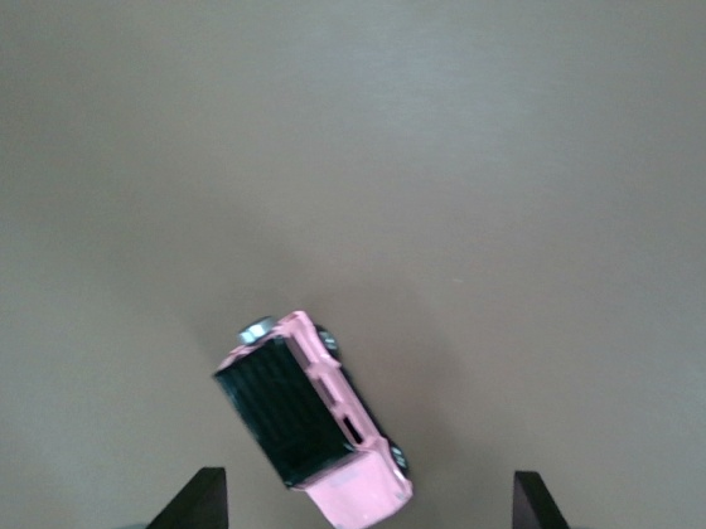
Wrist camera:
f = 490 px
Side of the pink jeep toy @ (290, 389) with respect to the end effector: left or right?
Left.
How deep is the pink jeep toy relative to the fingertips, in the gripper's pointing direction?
7.8 centimeters.
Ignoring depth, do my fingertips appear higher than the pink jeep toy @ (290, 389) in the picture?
No.
